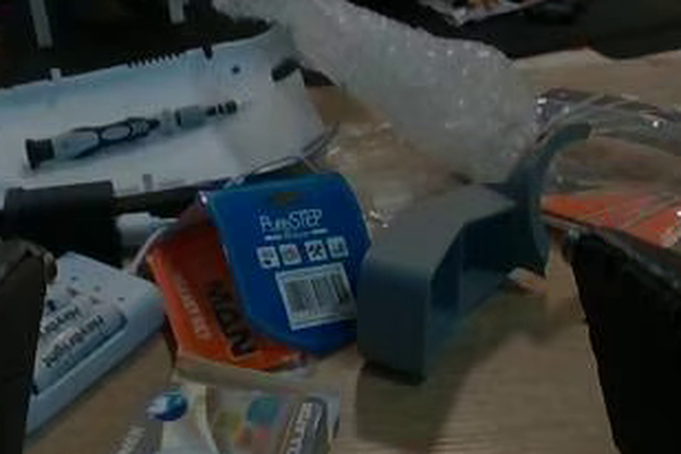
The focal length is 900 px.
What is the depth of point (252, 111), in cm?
59.3
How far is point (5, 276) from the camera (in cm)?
8.7
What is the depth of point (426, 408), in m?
0.351
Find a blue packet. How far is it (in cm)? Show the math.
Location: (292, 232)
Opposite edges: (274, 181), (330, 351)
Span in the image = sqrt((330 - 274)**2 + (351 - 181)**2) = 179 px
True span ~ 8.5 cm
Depth = focal length * true span / span in the image = 900 * 8.5 / 179 = 42.7 cm
